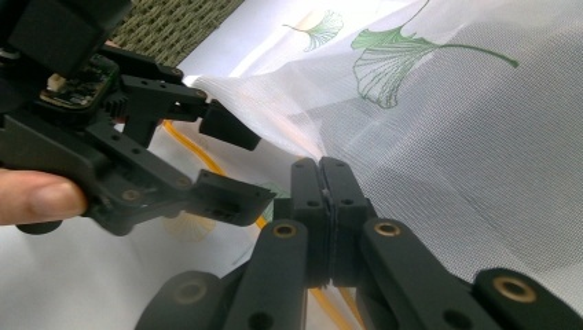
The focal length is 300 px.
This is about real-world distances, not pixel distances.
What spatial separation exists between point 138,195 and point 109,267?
148mm

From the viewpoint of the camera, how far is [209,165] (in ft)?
0.807

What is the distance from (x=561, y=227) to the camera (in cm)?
16.1

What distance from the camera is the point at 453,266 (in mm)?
165

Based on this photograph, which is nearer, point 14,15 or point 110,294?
point 14,15

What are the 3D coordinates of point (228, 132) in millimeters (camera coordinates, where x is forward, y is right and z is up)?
(206, -43, 22)

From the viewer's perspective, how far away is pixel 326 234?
0.081 m

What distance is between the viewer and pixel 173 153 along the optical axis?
26.7cm

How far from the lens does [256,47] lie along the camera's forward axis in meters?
0.303

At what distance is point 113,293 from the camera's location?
0.219m

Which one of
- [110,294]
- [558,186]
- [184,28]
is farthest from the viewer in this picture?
[184,28]

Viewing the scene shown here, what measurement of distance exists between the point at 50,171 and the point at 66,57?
4.5cm

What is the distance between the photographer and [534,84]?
0.198 meters

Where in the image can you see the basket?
(172, 28)

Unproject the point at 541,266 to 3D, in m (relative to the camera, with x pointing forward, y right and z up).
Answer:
(0.155, 0.131, -0.053)

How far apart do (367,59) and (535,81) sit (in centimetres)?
11.6

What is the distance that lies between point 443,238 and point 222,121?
155 mm

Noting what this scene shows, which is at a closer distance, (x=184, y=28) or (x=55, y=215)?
(x=55, y=215)
